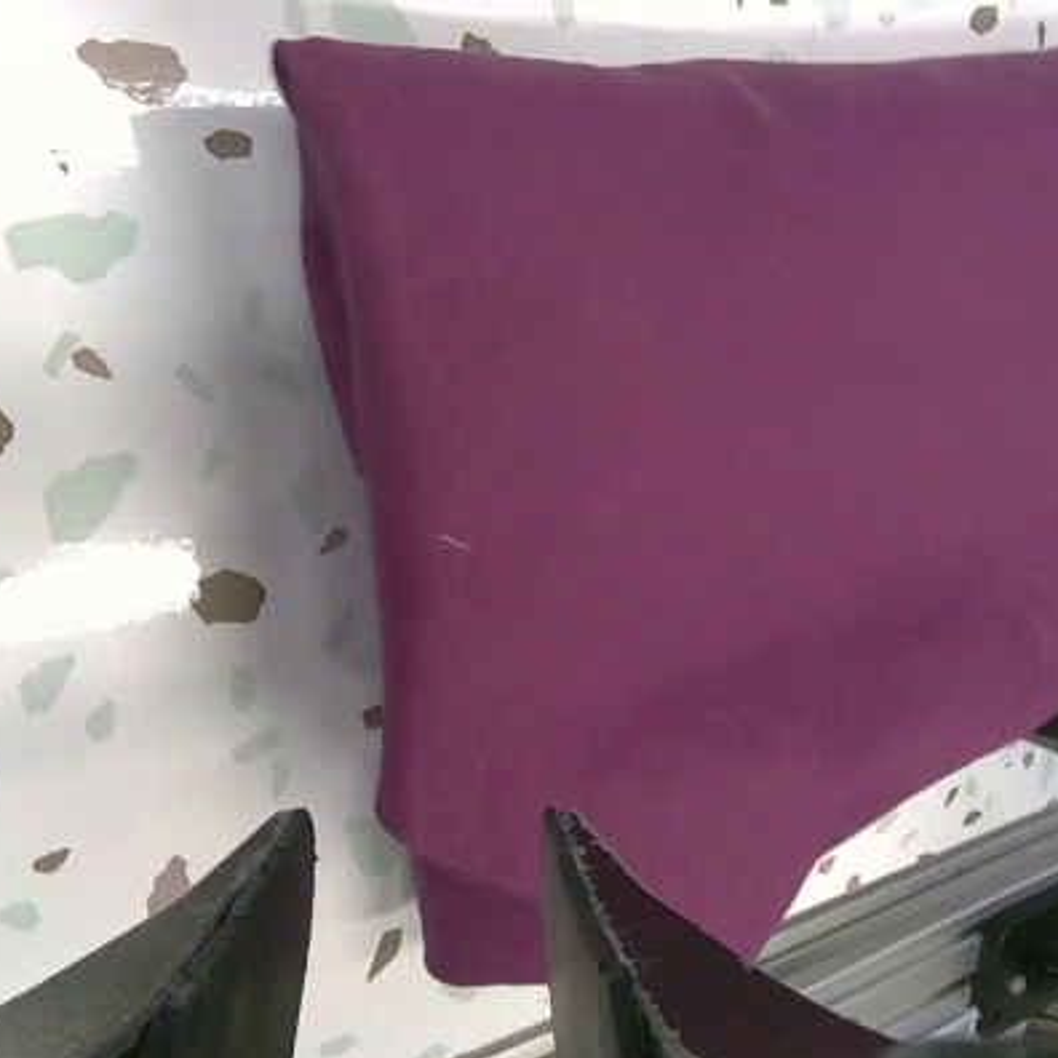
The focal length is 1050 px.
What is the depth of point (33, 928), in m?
0.251
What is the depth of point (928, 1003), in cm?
49.7
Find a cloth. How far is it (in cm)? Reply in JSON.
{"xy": [794, 402], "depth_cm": 24.6}
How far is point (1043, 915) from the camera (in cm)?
51.4
